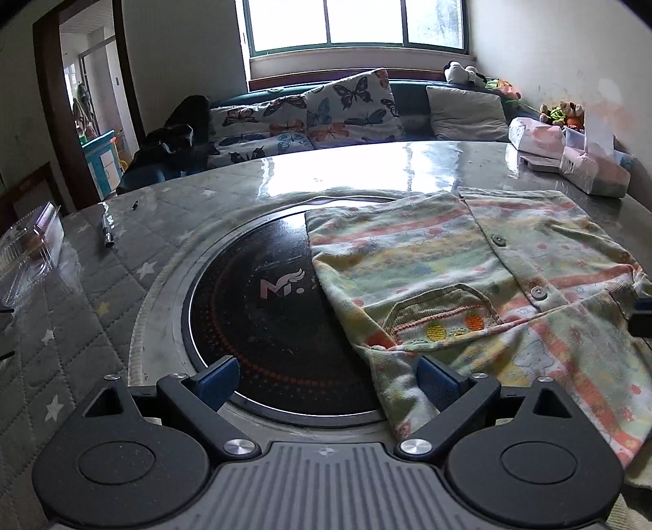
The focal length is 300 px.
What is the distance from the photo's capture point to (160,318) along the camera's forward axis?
216 mm

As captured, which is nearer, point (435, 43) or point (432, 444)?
point (432, 444)

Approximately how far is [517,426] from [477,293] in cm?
15.3

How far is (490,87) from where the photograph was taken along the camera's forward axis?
1713 mm

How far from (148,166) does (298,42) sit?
191.6 cm

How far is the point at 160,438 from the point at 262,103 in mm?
1939

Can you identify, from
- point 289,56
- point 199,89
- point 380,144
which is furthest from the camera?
point 289,56

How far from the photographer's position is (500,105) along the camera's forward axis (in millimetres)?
1646

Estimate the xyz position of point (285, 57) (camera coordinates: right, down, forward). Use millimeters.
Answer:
(-372, -1928, 2006)

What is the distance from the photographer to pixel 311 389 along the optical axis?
166mm

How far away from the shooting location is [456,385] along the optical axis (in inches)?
4.04

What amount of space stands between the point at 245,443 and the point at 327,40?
2978 millimetres

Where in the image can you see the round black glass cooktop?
[265, 301]

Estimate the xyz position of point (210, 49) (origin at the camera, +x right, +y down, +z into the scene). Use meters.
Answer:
(-0.772, -1.540, 1.414)

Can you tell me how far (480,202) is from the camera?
11.66 inches

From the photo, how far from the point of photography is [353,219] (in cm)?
29.8

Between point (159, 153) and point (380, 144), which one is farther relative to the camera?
point (159, 153)

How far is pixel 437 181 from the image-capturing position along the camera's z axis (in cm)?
36.0
